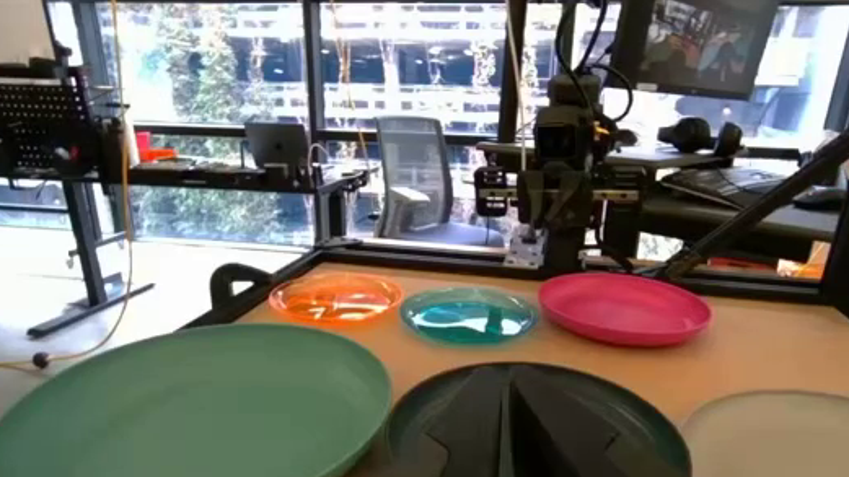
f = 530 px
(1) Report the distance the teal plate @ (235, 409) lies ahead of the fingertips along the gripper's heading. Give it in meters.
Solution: Estimated 0.275 m.
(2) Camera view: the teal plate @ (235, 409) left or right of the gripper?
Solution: It's left for the teal plate @ (235, 409).
